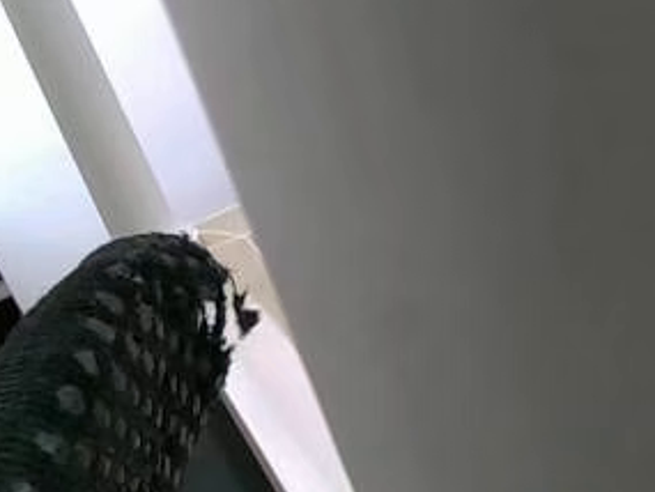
depth to the point at <644, 95>: 4 centimeters
the point at <189, 359> camera distance: 9 centimeters
true distance the point at <189, 359> to the point at <150, 398>: 1 centimeter
how much farther the point at <12, 391> is than the point at <617, 5>: 3 centimeters
dist the point at <617, 5> to the point at <47, 348>: 5 centimeters
straight-line distance the point at <644, 95> to the point at <203, 378>: 6 centimeters
the point at <47, 348> range from camera: 7 centimeters
